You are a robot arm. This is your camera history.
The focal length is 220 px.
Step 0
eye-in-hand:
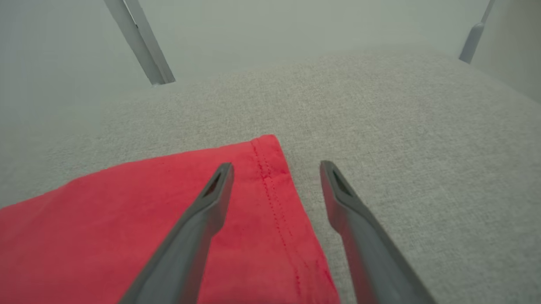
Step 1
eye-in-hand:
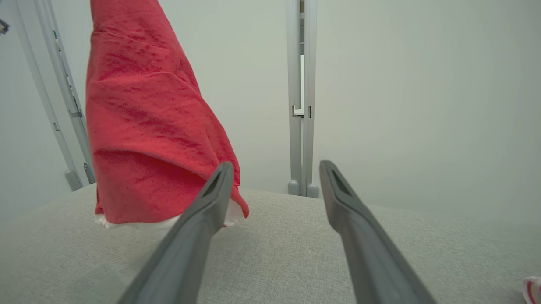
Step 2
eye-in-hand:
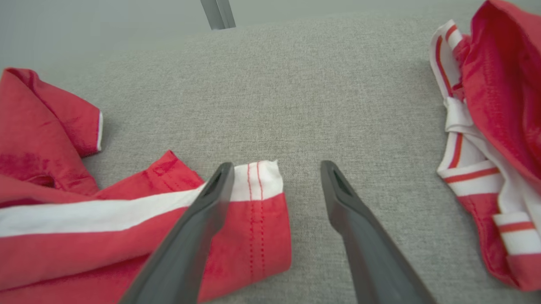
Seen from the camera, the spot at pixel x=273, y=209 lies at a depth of 10.0 cm.
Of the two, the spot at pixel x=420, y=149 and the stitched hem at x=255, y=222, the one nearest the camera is the stitched hem at x=255, y=222.
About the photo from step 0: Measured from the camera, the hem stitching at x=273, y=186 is 15.3 cm away.
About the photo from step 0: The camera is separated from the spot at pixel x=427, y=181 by 14.6 cm.
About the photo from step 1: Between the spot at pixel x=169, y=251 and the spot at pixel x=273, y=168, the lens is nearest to the spot at pixel x=169, y=251.
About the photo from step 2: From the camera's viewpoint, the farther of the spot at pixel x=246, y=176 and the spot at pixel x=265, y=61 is the spot at pixel x=265, y=61.
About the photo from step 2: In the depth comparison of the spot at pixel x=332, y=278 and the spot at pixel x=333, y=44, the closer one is the spot at pixel x=332, y=278.
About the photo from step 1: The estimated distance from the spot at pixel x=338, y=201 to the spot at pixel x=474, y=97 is 67.0 cm.
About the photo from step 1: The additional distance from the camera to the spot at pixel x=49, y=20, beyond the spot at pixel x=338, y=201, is 72.5 cm.
